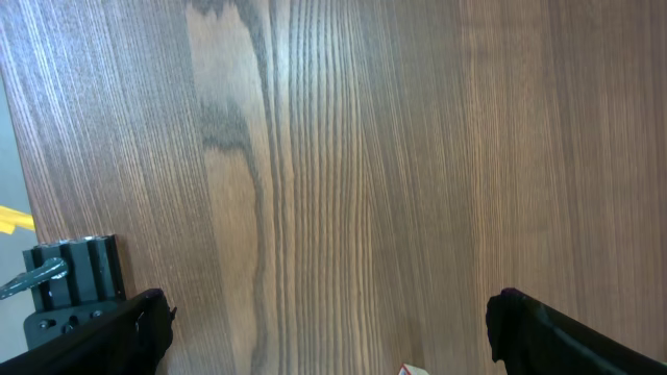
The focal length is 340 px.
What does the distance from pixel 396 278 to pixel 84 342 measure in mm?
323

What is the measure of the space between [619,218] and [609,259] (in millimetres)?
54

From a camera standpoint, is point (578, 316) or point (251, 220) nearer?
point (251, 220)

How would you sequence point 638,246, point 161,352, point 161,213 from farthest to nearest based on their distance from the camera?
1. point 638,246
2. point 161,213
3. point 161,352

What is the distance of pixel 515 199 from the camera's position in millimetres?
385

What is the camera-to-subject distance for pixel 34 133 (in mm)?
277

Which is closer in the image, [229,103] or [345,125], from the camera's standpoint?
[229,103]

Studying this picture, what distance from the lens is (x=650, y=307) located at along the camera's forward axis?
0.447m

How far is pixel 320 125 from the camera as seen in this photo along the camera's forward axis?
0.328 metres

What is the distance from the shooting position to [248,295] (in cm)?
32.6

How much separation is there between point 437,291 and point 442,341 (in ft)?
0.196

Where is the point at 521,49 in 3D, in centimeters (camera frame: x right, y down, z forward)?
(20.8, -15.4, 37.2)

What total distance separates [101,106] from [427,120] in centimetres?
30.4

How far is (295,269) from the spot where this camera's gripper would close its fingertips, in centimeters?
24.6

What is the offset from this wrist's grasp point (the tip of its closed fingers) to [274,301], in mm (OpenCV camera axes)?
(-58, 78, 237)

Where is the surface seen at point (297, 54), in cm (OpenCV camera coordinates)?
(-3.5, -12.6, 31.8)

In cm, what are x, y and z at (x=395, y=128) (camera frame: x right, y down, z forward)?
(6.2, -6.1, 34.5)

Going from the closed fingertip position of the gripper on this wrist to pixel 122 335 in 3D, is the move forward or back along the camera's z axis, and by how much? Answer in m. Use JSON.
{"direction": "back", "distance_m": 0.020}

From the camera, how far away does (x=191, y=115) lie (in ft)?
0.993

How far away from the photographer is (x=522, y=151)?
383 mm

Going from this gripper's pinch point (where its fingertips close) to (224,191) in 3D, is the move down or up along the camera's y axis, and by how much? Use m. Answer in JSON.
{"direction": "up", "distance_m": 0.031}

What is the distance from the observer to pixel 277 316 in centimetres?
33.5

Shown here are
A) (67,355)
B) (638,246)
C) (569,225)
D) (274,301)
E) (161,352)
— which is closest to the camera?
(67,355)

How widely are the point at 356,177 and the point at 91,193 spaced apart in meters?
0.239

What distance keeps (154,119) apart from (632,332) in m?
0.625

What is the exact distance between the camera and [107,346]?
71mm

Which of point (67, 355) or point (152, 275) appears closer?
point (67, 355)
